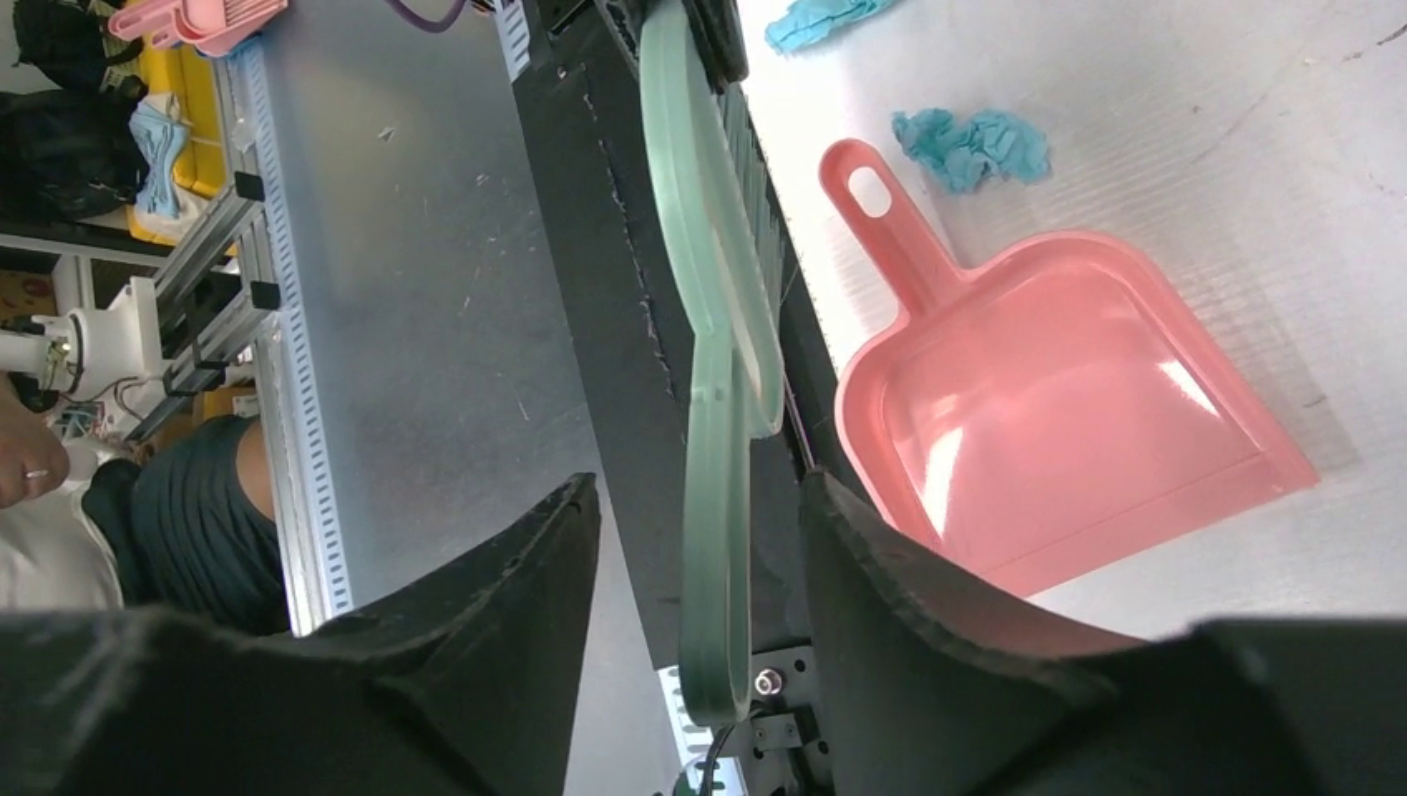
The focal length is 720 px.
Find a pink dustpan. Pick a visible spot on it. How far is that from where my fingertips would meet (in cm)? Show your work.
Where the fingertips would meet: pixel (698, 490), depth ≈ 14.9 cm
Pink dustpan: pixel (1062, 431), depth ≈ 29.5 cm
Ahead = object depth - fingertip depth = 29.5 - 14.9 = 14.6 cm
Right of the fingertips ≈ 14.9 cm
Down from the fingertips ≈ -0.6 cm
Straight-line distance = sqrt(ahead^2 + right^2 + down^2) = sqrt(14.6^2 + 14.9^2 + (-0.6)^2) = 20.9 cm
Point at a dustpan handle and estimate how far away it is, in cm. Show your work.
Location: (911, 257)
Opposite edges: (831, 146), (944, 304)
Size in pixels = sqrt((944 - 831)^2 + (304 - 146)^2) = 194 px
Real size ≈ 8.3 cm
Depth = focal length * real size / size in pixels = 720 * 8.3 / 194 = 30.8 cm
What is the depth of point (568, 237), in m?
0.47
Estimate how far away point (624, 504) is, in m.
0.44
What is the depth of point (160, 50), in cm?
208.5
